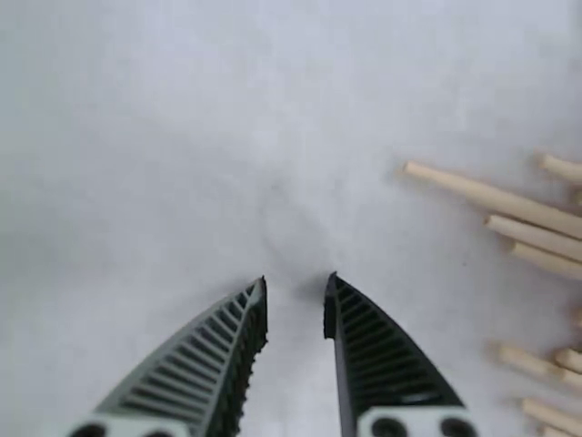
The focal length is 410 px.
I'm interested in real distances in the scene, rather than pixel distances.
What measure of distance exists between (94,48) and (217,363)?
88mm

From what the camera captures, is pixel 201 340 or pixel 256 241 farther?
pixel 256 241

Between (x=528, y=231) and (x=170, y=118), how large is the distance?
0.341ft

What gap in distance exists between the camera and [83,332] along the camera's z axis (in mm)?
134

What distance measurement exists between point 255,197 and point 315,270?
1.12 inches

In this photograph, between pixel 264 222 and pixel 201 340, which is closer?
pixel 201 340

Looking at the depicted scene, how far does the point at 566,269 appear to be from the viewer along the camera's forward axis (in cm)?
11.7

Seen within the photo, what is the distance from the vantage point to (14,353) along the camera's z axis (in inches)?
5.40

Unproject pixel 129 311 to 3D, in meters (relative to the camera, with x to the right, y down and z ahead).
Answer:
(-0.051, 0.029, 0.131)

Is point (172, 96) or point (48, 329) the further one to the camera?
point (48, 329)

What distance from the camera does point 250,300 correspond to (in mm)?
111

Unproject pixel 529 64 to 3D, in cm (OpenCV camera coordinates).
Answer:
(6.1, -4.0, 10.5)

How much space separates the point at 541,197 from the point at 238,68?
3.52 inches

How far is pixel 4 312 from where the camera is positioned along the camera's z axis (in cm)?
13.3

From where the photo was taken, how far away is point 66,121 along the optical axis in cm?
11.6

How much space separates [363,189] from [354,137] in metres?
0.015

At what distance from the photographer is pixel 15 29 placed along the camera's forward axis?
0.110 m

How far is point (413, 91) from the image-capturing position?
0.108 m

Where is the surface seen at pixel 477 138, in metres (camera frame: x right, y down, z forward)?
(0.050, -0.022, 0.110)

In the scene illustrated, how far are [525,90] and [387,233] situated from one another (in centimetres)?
5.1

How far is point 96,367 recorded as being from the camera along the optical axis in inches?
5.39
